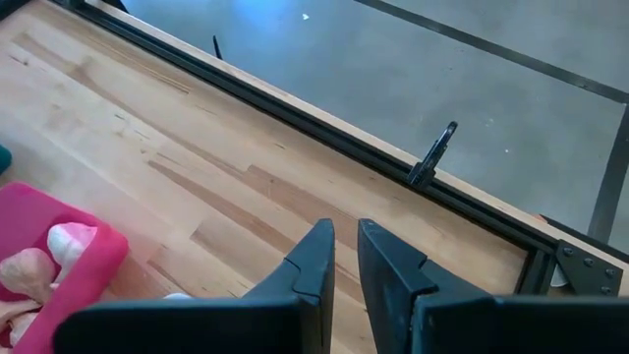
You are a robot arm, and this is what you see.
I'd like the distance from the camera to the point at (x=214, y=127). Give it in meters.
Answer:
about 0.424 meters
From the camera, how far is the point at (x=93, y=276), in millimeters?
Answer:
about 316 millimeters
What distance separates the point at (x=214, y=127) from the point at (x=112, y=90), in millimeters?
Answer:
about 172 millimeters
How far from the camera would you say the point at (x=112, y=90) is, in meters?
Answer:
about 0.455 meters
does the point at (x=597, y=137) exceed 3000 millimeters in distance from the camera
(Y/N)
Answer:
N
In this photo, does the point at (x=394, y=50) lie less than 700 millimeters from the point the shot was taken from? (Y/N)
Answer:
N
